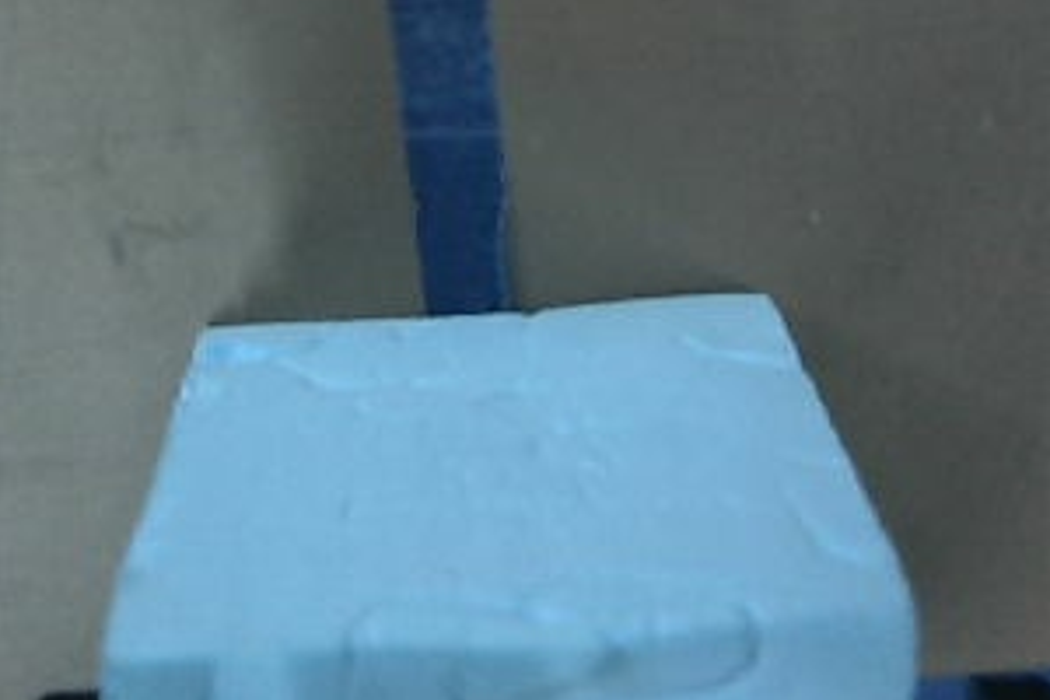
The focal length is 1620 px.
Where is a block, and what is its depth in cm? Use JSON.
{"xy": [516, 624], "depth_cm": 11.8}
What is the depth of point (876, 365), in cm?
17.2
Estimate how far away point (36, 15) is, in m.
0.160
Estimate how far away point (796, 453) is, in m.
0.137
